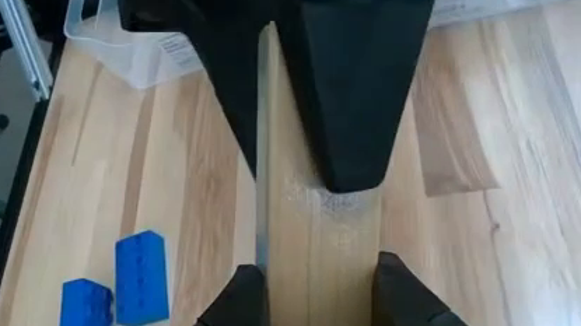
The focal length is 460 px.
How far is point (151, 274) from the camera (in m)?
0.320
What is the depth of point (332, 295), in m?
0.087
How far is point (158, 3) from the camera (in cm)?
13.3
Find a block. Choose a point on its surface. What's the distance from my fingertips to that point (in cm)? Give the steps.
Where the fingertips would meet: pixel (290, 287), depth ≈ 10.9 cm
Block: pixel (142, 283), depth ≈ 31.7 cm
Forward = object depth - fingertip depth = 31.7 - 10.9 = 20.8 cm
Right of the fingertips ≈ -8.3 cm
Down from the fingertips ≈ 3.3 cm
Distance = sqrt(forward^2 + right^2 + down^2) = sqrt(20.8^2 + (-8.3)^2 + 3.3^2) = 22.6 cm
